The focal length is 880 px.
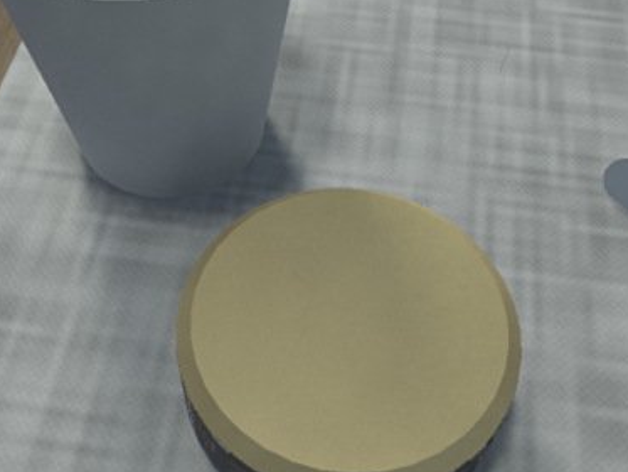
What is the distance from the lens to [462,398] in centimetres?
20.3

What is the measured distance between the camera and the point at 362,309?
215 mm

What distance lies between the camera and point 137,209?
272 millimetres

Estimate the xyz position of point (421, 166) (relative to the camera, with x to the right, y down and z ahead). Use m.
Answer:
(0.035, -0.023, 0.286)

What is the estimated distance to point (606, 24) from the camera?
0.327 m

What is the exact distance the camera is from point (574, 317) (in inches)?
10.10

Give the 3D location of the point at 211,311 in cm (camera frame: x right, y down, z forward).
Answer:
(-2.5, 1.8, 21.3)

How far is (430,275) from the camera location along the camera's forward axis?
0.727ft

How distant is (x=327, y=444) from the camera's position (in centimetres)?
19.6

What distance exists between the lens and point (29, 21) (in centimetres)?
21.0
